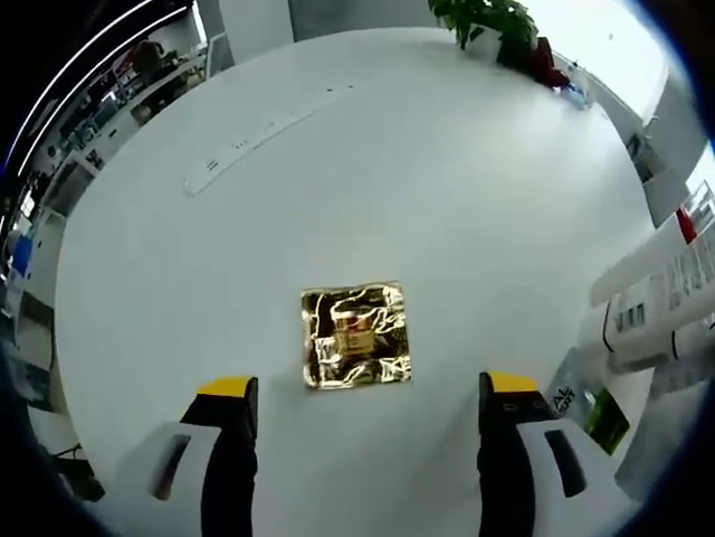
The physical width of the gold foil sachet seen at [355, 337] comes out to 6.3 cm.
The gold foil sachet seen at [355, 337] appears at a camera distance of 13.7 cm.
